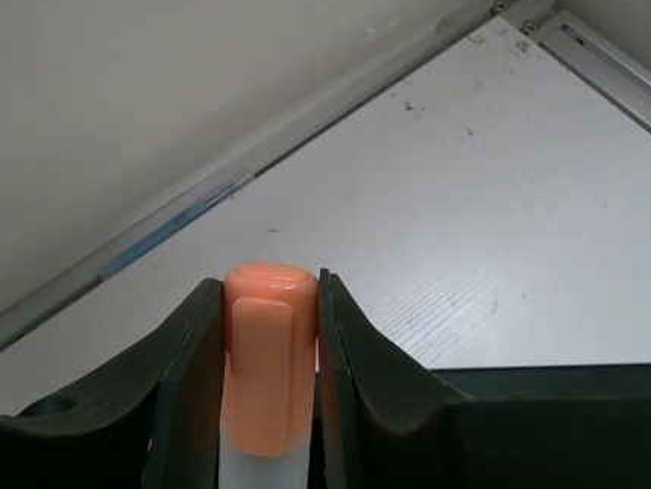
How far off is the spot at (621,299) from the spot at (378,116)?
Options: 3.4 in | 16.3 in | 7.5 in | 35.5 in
7.5 in
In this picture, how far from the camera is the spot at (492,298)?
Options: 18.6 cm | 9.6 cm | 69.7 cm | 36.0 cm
36.0 cm
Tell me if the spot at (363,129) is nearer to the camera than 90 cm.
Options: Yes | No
Yes
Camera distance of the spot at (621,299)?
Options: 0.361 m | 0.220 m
0.361 m
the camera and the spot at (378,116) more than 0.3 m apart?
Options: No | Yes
Yes
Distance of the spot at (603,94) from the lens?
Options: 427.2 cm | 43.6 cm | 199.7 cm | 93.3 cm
43.6 cm
